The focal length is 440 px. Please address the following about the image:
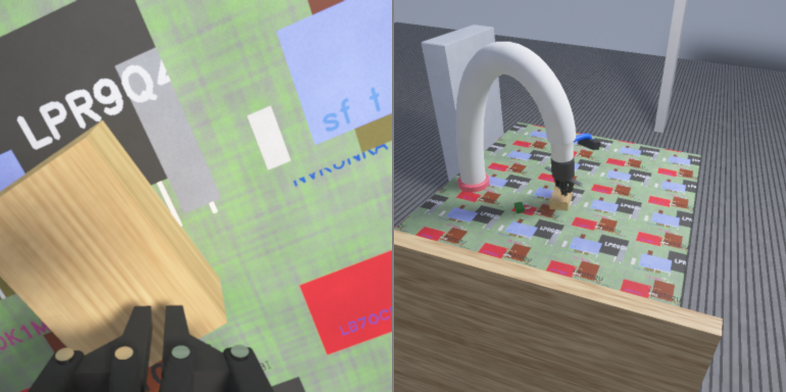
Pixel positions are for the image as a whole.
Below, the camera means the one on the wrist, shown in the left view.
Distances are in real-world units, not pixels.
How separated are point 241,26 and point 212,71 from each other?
0.02 metres

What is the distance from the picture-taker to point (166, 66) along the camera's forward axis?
0.15 m

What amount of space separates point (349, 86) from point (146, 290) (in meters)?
0.10

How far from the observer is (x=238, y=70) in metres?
0.15

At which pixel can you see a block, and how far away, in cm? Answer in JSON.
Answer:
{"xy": [95, 248], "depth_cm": 13.8}

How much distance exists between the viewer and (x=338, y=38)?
0.483ft

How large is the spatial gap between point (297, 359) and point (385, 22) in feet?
0.45

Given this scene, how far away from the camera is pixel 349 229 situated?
0.17m

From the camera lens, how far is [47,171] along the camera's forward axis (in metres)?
0.13

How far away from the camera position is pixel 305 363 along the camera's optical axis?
19.2 cm

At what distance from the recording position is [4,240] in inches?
5.37

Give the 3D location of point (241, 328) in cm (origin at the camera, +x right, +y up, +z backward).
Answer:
(1.9, -5.6, -18.5)

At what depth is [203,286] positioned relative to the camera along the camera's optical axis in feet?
0.49

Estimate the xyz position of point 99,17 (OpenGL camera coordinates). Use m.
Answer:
(-0.031, 0.058, -0.143)

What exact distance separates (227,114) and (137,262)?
0.06 meters
